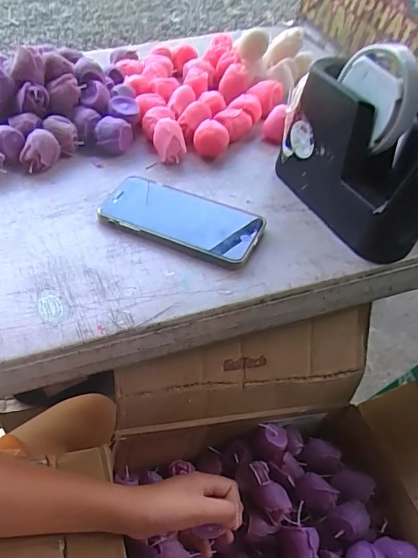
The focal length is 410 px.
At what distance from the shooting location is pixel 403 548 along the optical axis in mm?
438

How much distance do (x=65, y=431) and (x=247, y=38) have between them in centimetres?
58.2

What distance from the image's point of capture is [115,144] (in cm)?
53.0

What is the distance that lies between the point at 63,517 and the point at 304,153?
43.9cm

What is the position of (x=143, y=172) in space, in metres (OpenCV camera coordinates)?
(-0.080, -0.112, 0.511)

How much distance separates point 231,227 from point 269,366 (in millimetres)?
153

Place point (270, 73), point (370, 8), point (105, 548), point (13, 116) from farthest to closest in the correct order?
point (370, 8) > point (270, 73) > point (13, 116) > point (105, 548)

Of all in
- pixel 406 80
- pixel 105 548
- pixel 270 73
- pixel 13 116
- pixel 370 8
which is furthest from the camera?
pixel 370 8

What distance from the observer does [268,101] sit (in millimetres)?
634

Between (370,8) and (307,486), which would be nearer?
(307,486)

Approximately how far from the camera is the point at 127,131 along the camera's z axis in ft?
1.76

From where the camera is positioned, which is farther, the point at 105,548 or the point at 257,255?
the point at 257,255

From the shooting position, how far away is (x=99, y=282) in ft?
1.26

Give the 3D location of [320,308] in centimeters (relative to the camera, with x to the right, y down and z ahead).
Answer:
(10.3, 3.7, 44.8)

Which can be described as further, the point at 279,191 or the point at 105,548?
the point at 279,191

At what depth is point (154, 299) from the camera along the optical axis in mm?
379

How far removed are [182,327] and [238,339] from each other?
0.10 metres

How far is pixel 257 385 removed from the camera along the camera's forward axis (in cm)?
47.2

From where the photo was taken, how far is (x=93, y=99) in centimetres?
55.2

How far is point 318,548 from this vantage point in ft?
1.41

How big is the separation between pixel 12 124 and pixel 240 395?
40.0cm

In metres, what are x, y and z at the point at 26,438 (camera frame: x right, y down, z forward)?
(-0.225, 0.196, 0.453)

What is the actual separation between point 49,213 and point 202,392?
0.822 ft
